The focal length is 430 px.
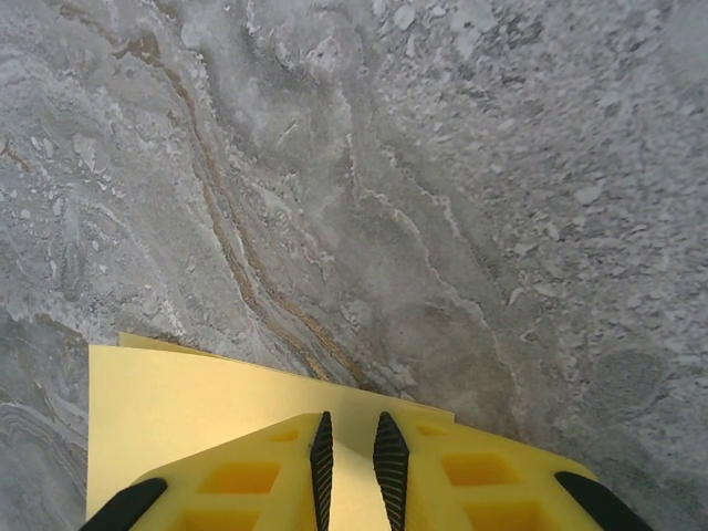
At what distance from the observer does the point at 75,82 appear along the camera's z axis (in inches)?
4.54

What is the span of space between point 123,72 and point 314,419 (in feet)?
0.32

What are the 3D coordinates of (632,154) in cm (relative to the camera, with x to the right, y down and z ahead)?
(4.4, -1.8, 6.8)

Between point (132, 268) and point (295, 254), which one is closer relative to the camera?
point (295, 254)

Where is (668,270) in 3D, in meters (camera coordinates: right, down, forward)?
(0.050, 0.001, 0.069)

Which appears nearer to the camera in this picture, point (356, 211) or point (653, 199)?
point (653, 199)

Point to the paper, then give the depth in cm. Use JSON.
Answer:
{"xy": [189, 405], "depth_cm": 11.4}

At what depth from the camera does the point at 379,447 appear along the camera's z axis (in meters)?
0.09

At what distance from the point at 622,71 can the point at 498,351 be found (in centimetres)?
5.1

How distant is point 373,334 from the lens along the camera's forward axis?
0.09 metres

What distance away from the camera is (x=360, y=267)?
0.295 feet

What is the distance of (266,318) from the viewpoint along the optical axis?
101 mm

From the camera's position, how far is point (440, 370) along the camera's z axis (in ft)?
0.28

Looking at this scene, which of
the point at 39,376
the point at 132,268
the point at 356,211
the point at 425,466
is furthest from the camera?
the point at 39,376

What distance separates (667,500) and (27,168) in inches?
6.94

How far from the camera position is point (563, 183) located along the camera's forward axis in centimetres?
7.3

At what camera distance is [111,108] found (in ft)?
0.37

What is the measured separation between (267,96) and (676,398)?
95mm
